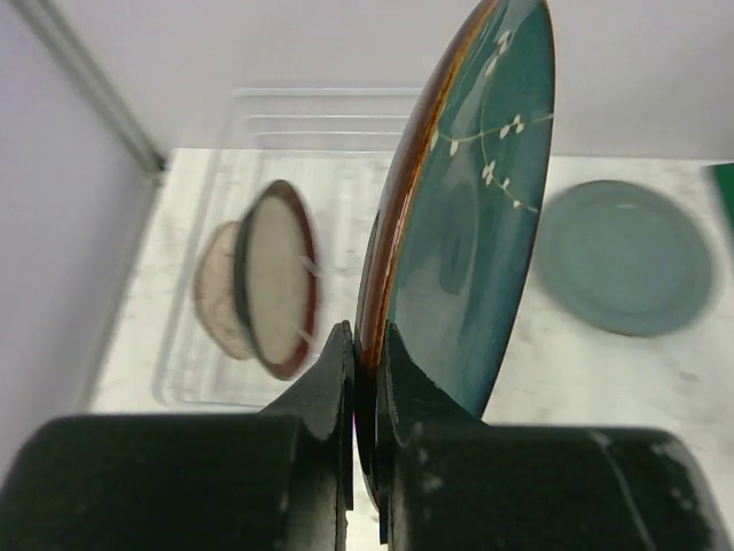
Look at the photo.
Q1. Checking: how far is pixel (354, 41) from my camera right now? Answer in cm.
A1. 50.4

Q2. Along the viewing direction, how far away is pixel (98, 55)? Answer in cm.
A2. 54.3

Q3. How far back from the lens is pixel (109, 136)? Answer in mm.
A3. 616

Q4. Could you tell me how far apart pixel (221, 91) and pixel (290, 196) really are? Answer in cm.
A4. 21.7

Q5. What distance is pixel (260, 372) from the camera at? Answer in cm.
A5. 53.6

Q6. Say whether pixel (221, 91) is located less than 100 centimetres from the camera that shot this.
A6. Yes.

